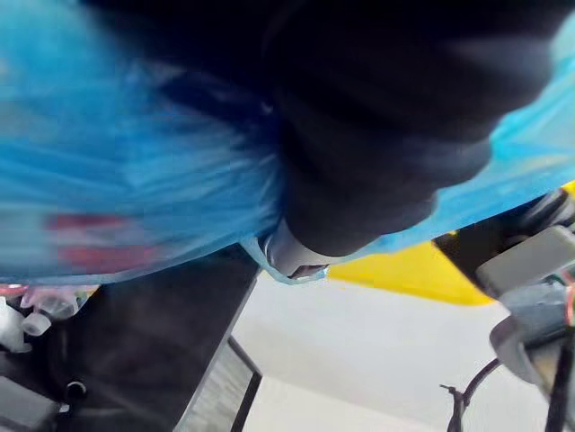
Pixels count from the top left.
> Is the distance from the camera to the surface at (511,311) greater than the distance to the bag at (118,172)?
yes
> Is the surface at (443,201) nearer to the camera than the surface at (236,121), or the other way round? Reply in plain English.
Going with the surface at (236,121).
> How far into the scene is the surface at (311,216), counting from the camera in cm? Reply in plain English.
Somewhere near 8.5 cm.
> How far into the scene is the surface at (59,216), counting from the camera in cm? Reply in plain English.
The camera is 7.1 cm from the surface at (59,216).
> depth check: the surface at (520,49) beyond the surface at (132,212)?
no
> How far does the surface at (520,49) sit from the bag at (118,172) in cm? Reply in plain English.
Best guess: 8.0 cm.
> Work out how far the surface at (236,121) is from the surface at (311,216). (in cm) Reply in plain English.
3.5 cm or so.
